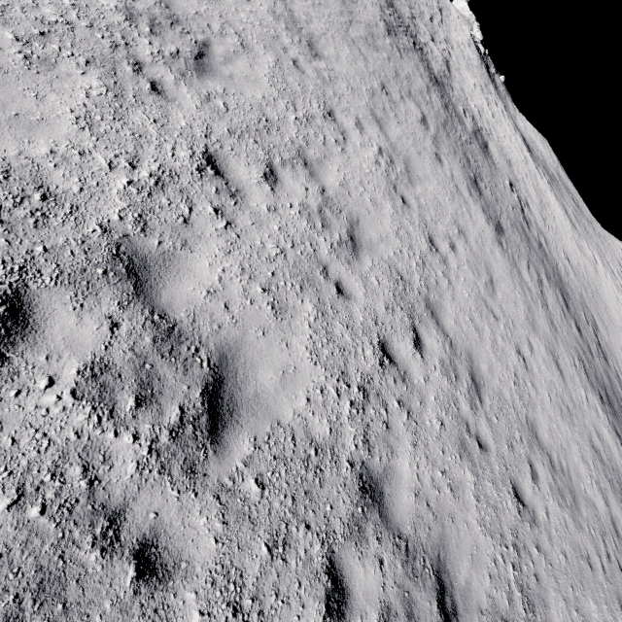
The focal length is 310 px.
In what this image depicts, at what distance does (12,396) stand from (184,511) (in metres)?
1.71

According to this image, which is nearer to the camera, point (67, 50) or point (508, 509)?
point (67, 50)

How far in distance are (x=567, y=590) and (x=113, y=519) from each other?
8.09m

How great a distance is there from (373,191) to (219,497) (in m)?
6.72

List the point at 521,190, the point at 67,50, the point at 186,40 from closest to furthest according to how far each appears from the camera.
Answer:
the point at 67,50, the point at 186,40, the point at 521,190

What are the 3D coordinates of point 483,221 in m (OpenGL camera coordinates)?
(6.26, 3.26, -11.28)

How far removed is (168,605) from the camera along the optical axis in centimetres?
250

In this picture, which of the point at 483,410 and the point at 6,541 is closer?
the point at 6,541

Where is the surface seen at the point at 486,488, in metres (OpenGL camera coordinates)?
(3.18, -3.21, -5.63)

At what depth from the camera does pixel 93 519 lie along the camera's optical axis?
2.45 m

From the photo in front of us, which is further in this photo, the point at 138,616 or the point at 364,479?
the point at 364,479

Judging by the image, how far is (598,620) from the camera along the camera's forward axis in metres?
6.09

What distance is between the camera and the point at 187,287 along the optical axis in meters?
3.74

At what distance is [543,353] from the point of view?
10.1m

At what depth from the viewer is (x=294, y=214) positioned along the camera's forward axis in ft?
17.7

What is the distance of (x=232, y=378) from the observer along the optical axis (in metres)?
3.63

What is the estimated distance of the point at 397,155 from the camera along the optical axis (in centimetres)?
882

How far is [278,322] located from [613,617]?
946 cm

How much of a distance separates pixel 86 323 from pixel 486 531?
6.56 m

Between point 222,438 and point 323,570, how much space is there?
1.79 metres

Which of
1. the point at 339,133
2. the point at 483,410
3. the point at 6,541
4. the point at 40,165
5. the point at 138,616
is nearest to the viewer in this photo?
the point at 6,541

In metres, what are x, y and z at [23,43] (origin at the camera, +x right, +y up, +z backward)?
(-3.43, 3.20, -3.71)

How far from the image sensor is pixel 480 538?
5.01 m
